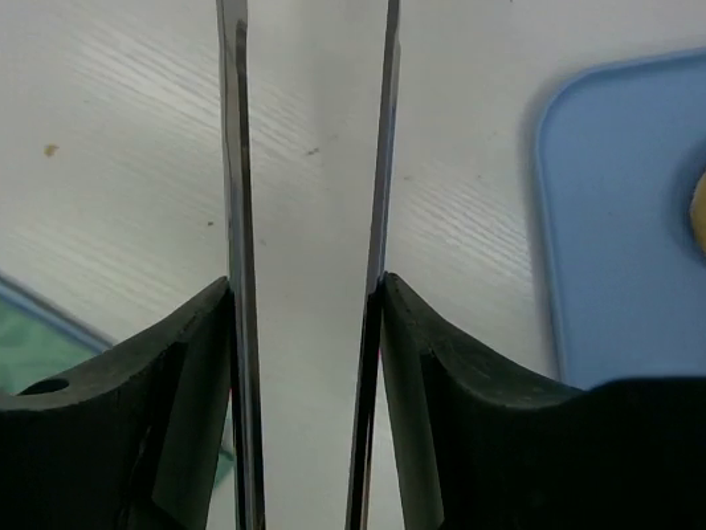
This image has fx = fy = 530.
(1) Is the blue tray @ <629, 135> left or right of the robot hand?
Solution: right
(2) Camera-to-blue tray @ <629, 135> range? Round it.
Solution: 10 inches
